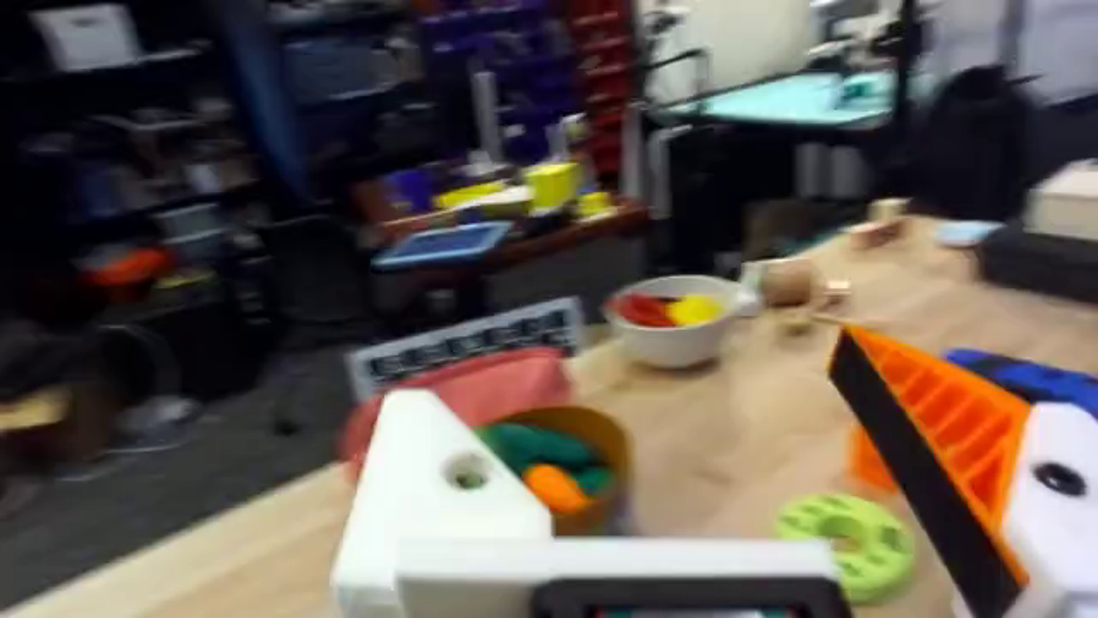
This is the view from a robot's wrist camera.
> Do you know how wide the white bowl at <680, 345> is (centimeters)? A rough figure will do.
13 centimeters
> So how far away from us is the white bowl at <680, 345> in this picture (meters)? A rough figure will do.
0.68 meters
